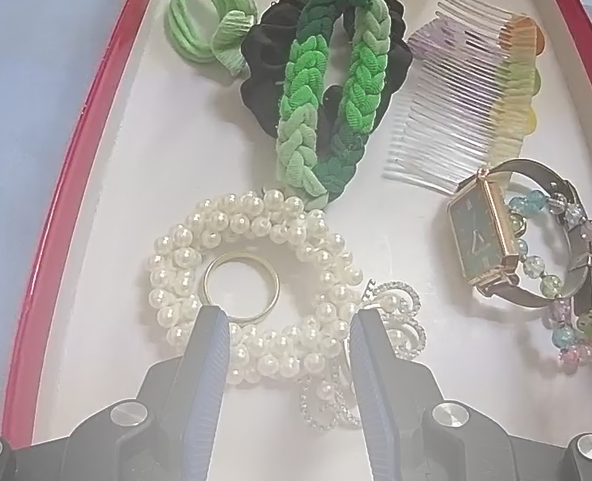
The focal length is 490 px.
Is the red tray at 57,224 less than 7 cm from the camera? No
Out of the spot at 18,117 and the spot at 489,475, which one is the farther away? I'd go with the spot at 18,117.
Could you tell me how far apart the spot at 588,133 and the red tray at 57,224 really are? Best guess: 22.0 cm.
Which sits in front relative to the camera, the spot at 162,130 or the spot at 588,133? The spot at 162,130, I think.
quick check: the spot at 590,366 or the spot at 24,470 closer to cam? That would be the spot at 24,470.
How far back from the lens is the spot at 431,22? 19.7 cm or so.
